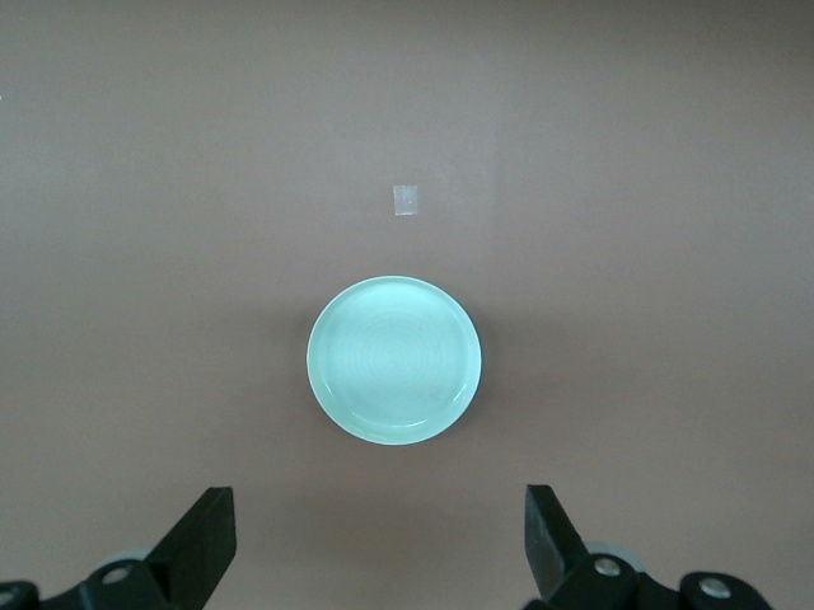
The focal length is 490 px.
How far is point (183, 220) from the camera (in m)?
0.515
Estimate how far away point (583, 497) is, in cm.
56.2
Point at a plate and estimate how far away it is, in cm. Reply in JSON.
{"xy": [394, 346], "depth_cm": 53.5}
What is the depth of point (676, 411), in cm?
54.4
